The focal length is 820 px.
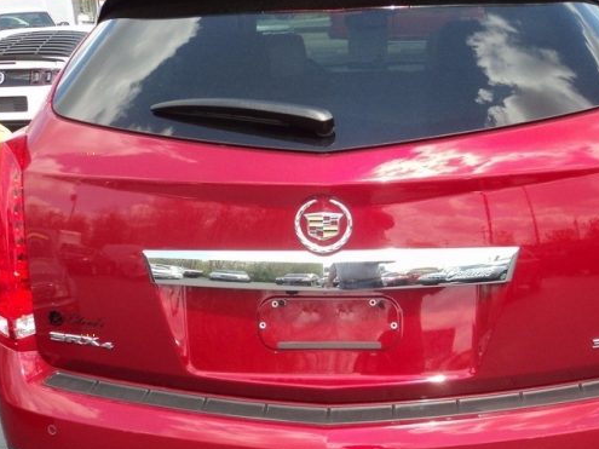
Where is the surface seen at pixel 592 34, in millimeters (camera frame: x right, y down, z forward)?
(817, -529, 2300)

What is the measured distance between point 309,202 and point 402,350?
0.43 m

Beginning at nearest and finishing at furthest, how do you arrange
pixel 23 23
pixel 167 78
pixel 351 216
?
pixel 351 216, pixel 167 78, pixel 23 23

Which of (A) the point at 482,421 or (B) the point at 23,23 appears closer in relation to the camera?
(A) the point at 482,421

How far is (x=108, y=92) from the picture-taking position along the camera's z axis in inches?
91.3

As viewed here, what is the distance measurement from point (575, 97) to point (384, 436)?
100 centimetres

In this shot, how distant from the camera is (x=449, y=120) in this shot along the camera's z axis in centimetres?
204

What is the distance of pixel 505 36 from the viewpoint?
2.21 meters

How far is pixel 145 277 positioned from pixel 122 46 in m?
0.76

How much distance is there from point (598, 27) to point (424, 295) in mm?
997

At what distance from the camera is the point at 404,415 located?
198 centimetres

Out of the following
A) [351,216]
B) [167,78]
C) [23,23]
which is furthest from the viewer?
[23,23]

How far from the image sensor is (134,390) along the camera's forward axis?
214 centimetres

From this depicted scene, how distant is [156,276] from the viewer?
6.71 ft

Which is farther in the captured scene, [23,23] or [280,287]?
[23,23]

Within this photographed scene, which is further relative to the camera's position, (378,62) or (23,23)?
(23,23)

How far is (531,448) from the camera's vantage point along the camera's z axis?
6.32ft

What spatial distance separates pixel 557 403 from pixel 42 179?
1426 mm

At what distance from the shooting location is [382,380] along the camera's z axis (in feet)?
6.55

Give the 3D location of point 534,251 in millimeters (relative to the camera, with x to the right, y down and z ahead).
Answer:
(561, 64, 1944)

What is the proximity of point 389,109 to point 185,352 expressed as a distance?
2.62 feet

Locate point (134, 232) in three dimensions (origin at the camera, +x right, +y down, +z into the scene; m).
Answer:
(-0.41, 0.02, 2.05)

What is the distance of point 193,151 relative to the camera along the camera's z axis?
2.07 metres
